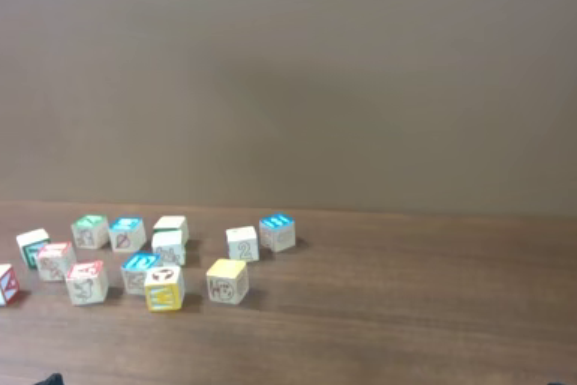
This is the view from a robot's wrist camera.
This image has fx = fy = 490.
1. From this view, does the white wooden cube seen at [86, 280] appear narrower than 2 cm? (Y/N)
N
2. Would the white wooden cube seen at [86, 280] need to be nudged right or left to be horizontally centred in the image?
right
